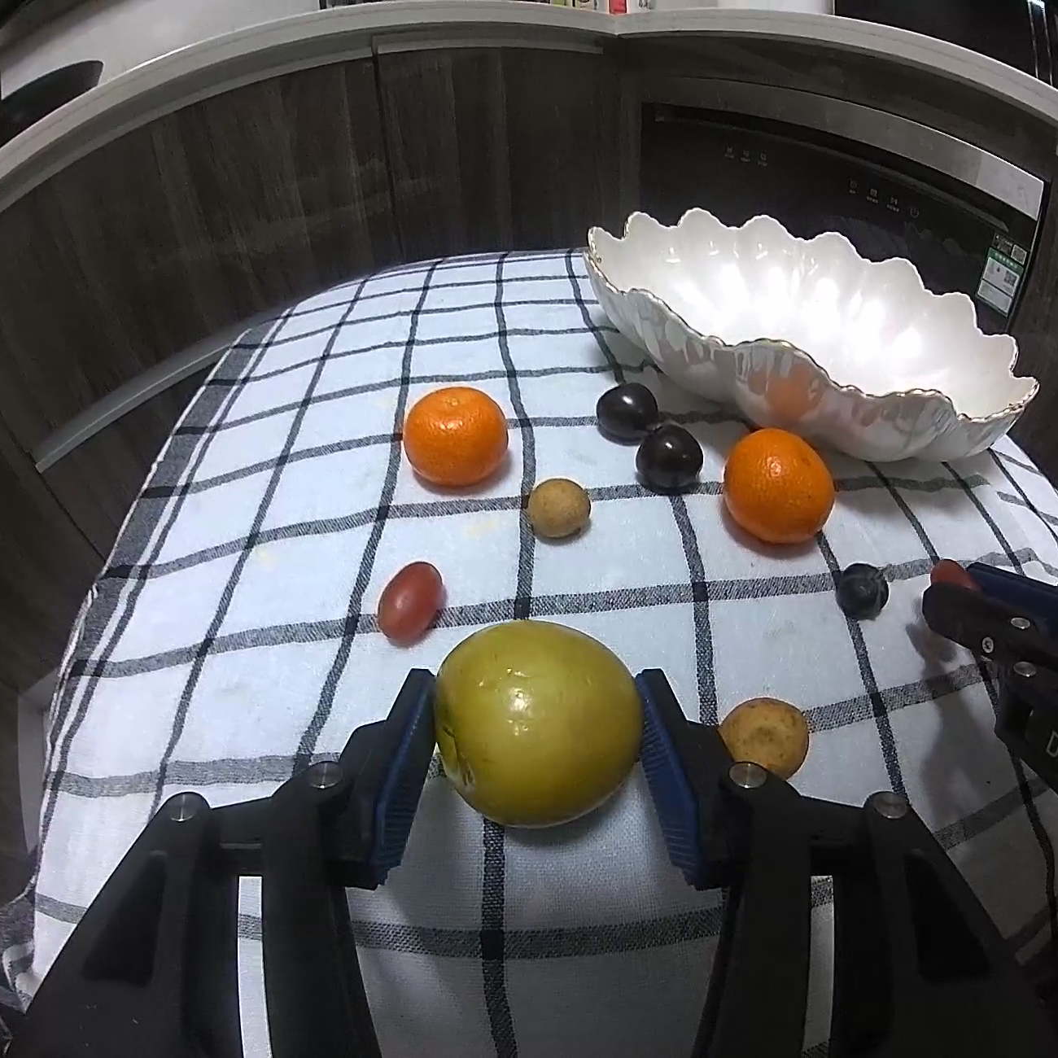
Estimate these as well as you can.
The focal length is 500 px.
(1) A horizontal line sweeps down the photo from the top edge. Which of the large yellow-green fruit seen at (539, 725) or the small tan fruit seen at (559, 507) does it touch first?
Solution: the small tan fruit
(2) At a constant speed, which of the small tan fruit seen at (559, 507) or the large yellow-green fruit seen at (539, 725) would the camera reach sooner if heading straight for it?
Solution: the large yellow-green fruit
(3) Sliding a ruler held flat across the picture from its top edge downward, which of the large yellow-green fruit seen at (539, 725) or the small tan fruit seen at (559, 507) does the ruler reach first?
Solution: the small tan fruit
